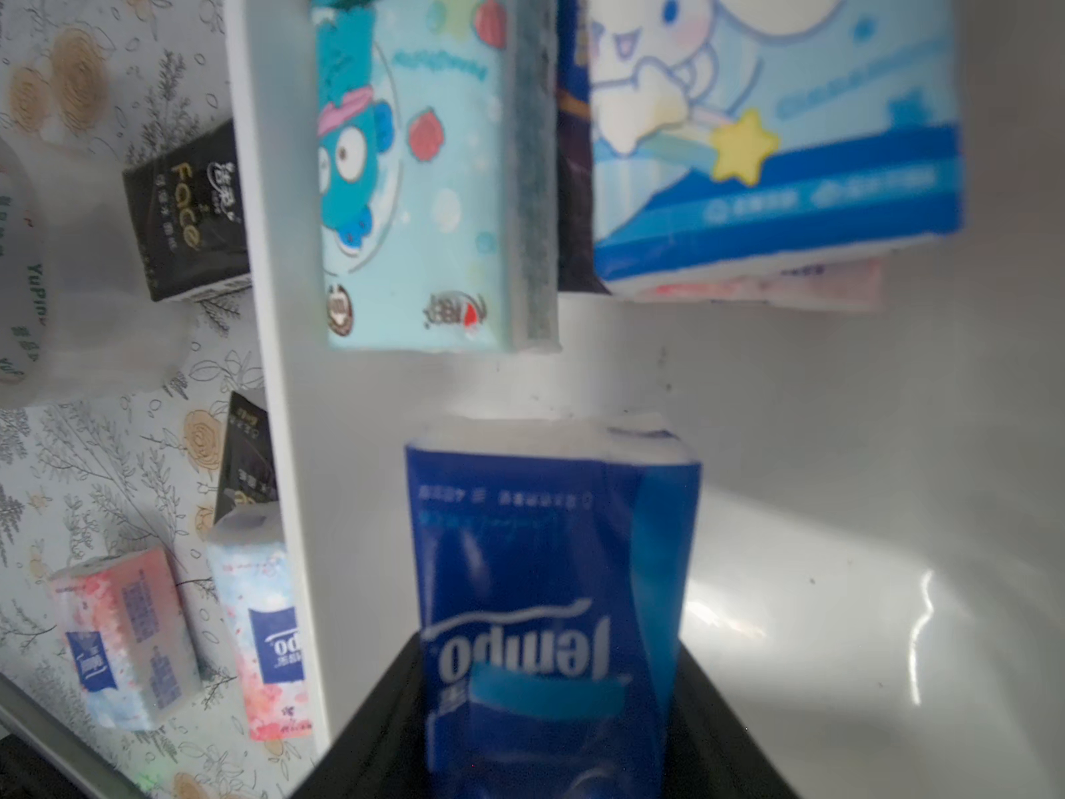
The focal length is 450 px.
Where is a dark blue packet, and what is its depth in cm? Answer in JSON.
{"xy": [554, 547], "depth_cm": 6.9}
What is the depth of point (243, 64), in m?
0.09
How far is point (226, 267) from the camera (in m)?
0.16
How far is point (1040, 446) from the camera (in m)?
0.11
